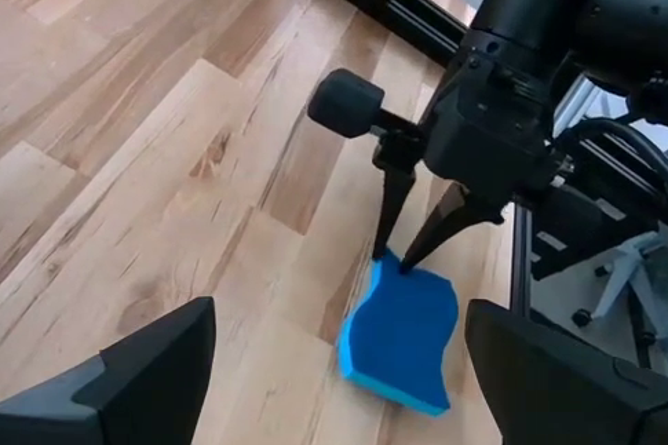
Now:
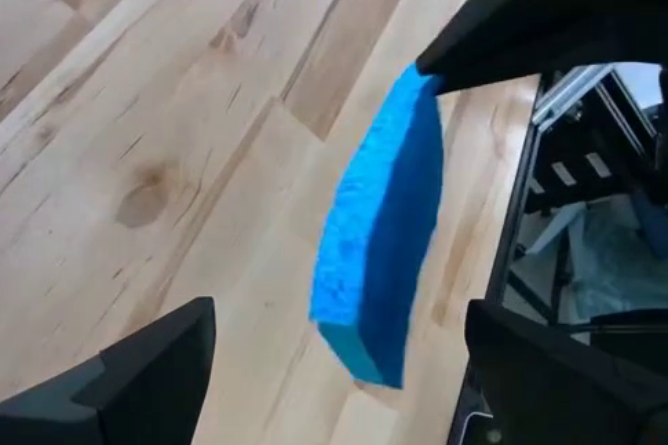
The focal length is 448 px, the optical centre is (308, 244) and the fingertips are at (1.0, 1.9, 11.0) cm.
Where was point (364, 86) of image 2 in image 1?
[338, 179]
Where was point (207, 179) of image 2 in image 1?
[197, 286]
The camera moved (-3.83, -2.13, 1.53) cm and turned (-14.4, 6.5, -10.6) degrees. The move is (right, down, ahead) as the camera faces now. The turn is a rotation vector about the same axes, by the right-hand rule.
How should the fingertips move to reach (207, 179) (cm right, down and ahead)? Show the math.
Match in image 1: (197, 286)
Lens distortion: small
Without the rotation = (197, 286) rotated by (14.4, -6.5, 10.6) degrees = (144, 145)
Parallax in x = 144 - 207 = -63 px
Pixels from centre = 144 - 308 = -164 px
Depth = (focal length * move right - pixels from centre * move ahead) / parallax = (448 * (-3.83) - (-164) * 1.53) / (-63) = (-1715.84 - (-250.92)) / (-63) = -1464.92 / (-63) = 23.3 cm
Right of the camera = (x - centre x) * depth / focal length = (207 - 308) * 23.3 / 448 = -5.3 cm
Down from the camera = (y - centre y) * depth / focal length = (179 - 244) * 23.3 / 448 = -3.4 cm
Offset = (right, down, depth) - fingertips = (-5.3, -3.4, 23.3) - (1.0, 1.9, 11.0) = (-6.3, -5.3, 12.3) cm
Is that point where the fingertips would close? no
